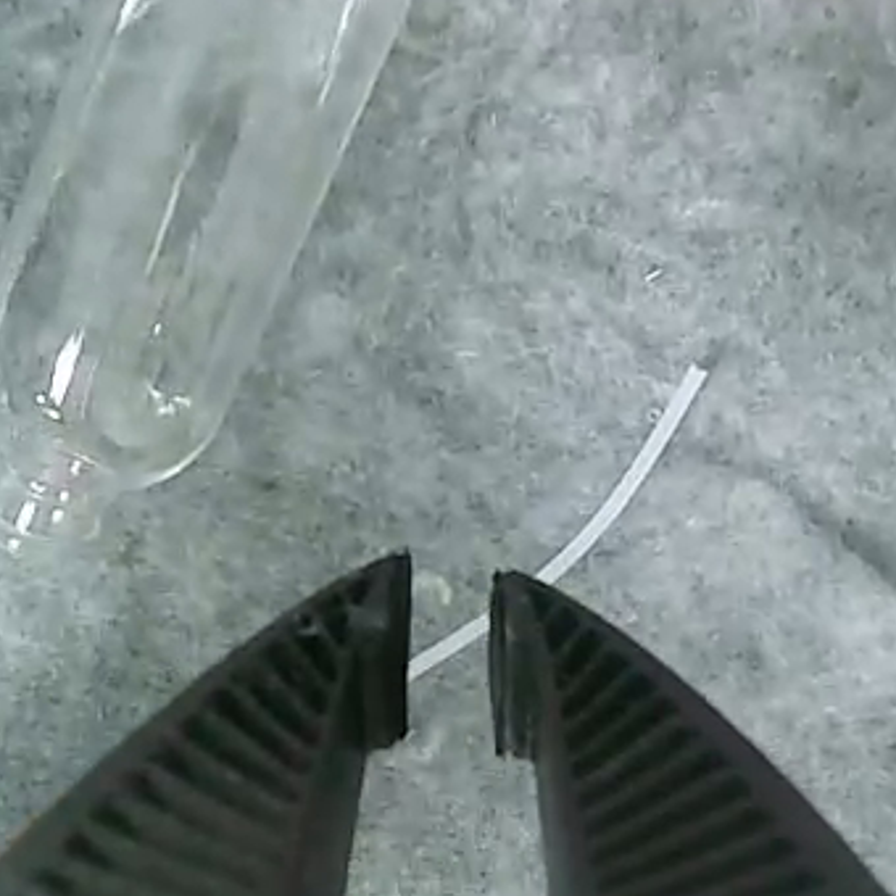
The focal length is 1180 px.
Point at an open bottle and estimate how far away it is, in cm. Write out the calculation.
Location: (177, 201)
Opposite edges: (26, 181), (285, 285)
Size in the image = √((285 - 26)² + (285 - 181)²) = 279 px
Physical size ≈ 5.2 cm
Distance = focal length · physical size / size in the image = 1180 · 5.2 / 279 = 22.0 cm
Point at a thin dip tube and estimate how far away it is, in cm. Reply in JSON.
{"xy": [607, 520], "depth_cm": 21.4}
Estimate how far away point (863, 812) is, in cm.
21.6
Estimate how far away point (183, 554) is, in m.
0.23
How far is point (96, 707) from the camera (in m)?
0.24
